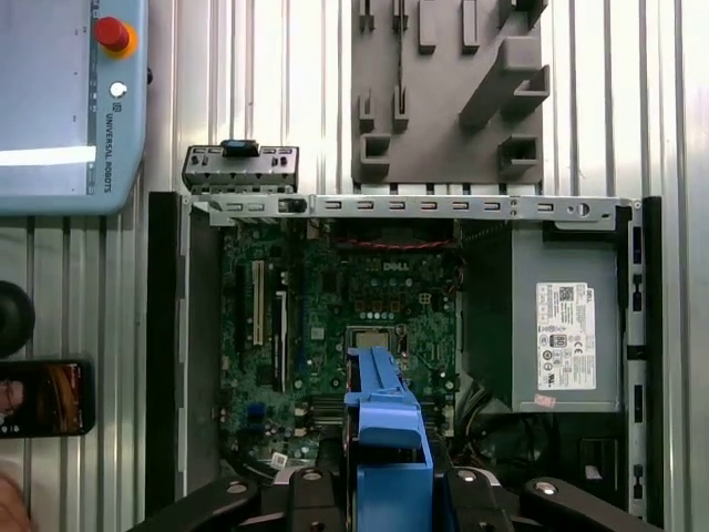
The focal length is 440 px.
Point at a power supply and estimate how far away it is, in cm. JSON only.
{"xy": [559, 333], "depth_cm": 31.6}
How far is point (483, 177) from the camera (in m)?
0.471
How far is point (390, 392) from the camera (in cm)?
15.3
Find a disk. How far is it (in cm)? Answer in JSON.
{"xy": [384, 417], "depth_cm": 12.7}
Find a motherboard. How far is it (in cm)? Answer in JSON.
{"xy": [332, 321], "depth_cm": 45.4}
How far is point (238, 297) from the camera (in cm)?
45.2
